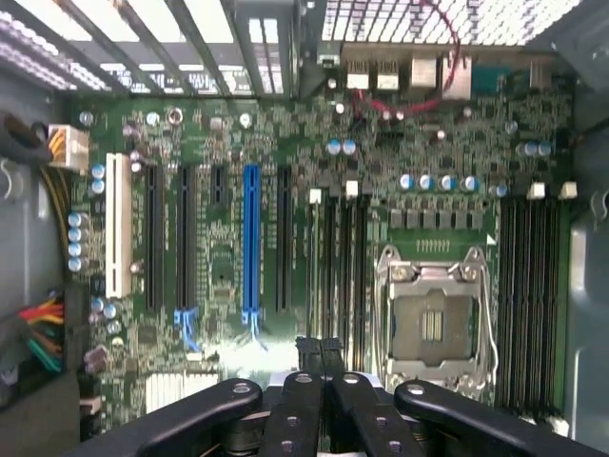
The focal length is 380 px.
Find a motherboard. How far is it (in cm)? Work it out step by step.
Position in the image: (254, 226)
Endpoints: (70, 263), (568, 230)
Span in the image = √((568 - 70)² + (263 - 230)²) = 499 px
Physical span ≈ 31.7 cm
Distance from the camera = focal length · physical span / span in the image = 380 · 31.7 / 499 = 24.1 cm
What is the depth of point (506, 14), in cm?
17.2
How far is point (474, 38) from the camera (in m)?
0.20
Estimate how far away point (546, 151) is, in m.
0.23
